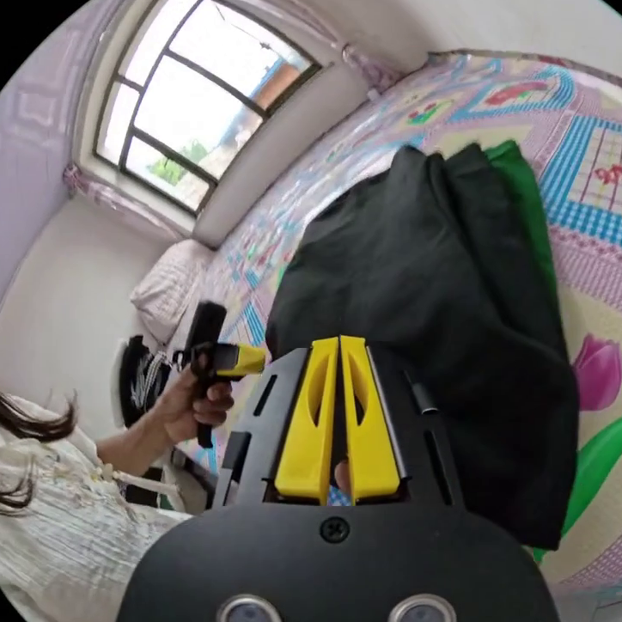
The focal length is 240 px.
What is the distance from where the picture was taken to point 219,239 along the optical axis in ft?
9.835

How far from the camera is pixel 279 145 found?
1.952m

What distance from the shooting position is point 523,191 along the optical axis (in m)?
0.199

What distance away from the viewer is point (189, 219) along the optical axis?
2995mm

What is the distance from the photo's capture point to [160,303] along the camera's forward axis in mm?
2582

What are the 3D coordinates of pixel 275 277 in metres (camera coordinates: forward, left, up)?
(0.798, 0.118, 0.113)

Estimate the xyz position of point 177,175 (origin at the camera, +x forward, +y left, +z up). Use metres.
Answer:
(2.559, 1.673, 1.706)

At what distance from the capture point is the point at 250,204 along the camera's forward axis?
2.540 m

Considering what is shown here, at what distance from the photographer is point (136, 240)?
2.925 m

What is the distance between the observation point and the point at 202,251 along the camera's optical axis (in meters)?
2.968

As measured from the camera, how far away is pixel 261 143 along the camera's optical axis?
195.3 cm

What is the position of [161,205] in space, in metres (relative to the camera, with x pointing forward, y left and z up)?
(2.756, 1.983, 1.426)
